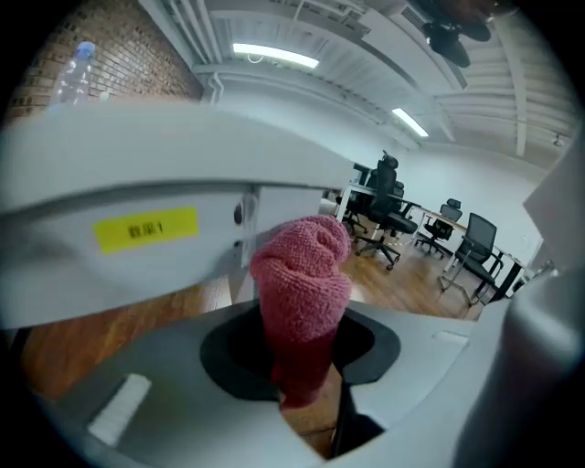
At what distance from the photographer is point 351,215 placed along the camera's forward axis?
2.330 m

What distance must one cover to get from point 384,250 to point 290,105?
3323mm

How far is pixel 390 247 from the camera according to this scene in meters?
1.939

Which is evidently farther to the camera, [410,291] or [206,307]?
[410,291]

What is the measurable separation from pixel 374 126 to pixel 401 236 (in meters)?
2.887

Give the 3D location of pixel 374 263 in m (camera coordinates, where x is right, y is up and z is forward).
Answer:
(0.892, -0.375, 1.399)

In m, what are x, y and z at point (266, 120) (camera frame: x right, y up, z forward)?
(-0.600, 2.371, 2.483)

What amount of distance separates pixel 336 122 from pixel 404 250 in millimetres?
3112

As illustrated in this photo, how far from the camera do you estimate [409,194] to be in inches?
122.57

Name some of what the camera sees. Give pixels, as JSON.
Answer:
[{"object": "plastic bottle", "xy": [78, 69]}, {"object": "wood floor", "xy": [119, 334]}, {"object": "yellow label", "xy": [146, 228]}, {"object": "bunched pink cloth", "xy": [302, 273]}, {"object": "white table", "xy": [136, 174]}]

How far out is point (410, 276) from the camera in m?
1.263

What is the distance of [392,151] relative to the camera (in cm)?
319.3

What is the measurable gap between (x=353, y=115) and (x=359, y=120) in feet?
0.680

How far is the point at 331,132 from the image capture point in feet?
9.136

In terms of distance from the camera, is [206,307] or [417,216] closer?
[206,307]

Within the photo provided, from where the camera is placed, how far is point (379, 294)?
96.3 centimetres

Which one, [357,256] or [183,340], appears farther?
[357,256]

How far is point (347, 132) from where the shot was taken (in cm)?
282.9
